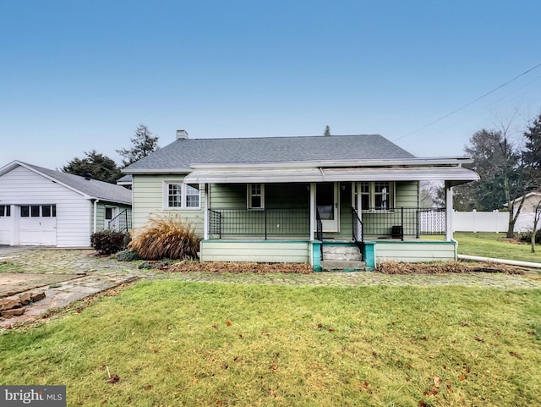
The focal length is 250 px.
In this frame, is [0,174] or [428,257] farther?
[0,174]

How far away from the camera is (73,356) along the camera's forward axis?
2734 millimetres

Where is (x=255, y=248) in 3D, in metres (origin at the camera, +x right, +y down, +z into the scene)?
(-0.48, 1.45, 8.02)

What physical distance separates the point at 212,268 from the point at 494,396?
6.30 metres

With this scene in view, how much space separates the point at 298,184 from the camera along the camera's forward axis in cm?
1016

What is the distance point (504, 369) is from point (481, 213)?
78.0ft

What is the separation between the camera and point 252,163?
29.0 ft

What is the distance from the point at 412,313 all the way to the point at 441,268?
4.01 meters

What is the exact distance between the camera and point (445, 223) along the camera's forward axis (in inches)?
311

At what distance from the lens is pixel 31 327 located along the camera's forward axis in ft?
11.1

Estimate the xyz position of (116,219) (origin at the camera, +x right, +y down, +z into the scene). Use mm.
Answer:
(-9450, 984, 15148)

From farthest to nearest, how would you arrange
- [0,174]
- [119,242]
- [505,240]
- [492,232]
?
[492,232] → [505,240] → [0,174] → [119,242]

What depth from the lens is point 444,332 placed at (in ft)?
11.0

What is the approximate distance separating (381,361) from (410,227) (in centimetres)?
865

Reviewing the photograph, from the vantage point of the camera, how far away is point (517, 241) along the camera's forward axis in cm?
1499

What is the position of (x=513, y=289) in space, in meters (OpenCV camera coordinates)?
(5.06, 1.79, 5.14)

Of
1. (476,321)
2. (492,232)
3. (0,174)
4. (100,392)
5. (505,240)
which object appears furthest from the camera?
(492,232)

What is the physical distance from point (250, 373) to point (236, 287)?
2872 millimetres

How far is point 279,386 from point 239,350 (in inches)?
28.2

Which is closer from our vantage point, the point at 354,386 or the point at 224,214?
the point at 354,386

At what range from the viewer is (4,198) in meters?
13.0

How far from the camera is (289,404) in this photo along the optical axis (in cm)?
210

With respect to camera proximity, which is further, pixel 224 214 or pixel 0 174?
pixel 0 174
